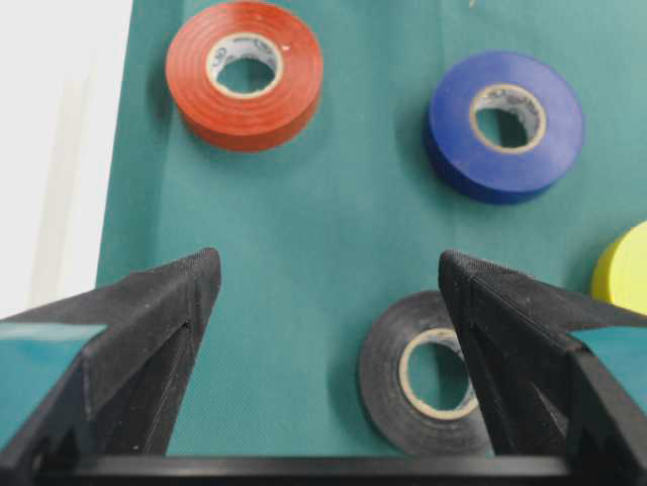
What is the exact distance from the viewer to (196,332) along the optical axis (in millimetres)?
150

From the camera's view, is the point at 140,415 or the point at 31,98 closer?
the point at 140,415

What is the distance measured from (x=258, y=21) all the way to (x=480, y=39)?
4.68 inches

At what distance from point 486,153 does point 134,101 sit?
0.172 meters

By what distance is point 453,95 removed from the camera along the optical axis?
0.307 m

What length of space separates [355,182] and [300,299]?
0.063 m

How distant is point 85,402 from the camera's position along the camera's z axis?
0.321 feet

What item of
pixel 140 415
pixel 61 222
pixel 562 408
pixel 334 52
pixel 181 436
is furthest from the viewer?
pixel 334 52

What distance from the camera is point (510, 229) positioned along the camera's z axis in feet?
1.003

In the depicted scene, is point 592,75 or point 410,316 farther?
point 592,75

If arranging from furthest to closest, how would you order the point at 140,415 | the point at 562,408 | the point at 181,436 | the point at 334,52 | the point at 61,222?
the point at 334,52, the point at 61,222, the point at 181,436, the point at 140,415, the point at 562,408

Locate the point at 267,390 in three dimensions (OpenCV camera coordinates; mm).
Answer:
(-20, 65, 276)

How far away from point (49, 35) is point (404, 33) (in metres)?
0.183

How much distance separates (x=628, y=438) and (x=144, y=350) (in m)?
0.081

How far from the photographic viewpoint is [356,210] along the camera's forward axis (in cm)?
30.5

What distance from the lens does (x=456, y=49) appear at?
1.110 ft

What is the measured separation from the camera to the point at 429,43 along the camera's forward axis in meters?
0.339

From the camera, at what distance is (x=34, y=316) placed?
115mm

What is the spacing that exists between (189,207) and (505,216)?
15.0cm

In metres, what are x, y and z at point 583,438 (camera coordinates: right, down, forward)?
(0.036, 0.027, 0.086)

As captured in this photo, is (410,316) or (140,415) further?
(410,316)

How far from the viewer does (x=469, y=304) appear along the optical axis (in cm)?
13.8

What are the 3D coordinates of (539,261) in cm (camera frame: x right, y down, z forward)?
(10.6, 1.1, 30.1)
